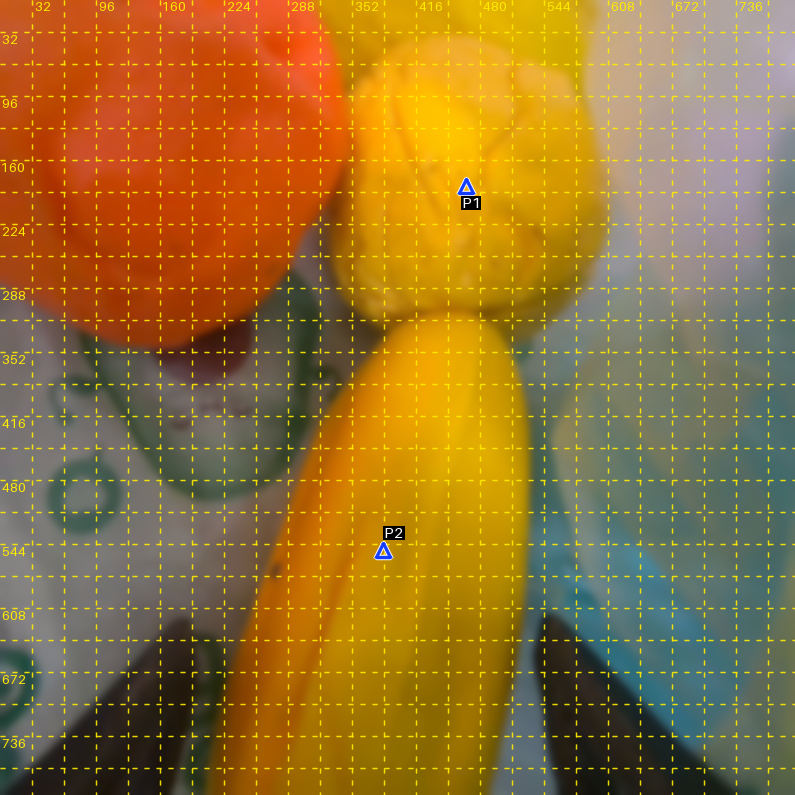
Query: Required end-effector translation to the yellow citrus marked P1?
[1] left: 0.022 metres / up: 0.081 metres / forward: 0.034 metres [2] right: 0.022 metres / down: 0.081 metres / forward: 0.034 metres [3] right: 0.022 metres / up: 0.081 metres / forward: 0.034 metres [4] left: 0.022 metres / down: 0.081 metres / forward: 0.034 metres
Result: 3
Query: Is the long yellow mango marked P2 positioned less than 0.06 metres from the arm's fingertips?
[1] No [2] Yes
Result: 2
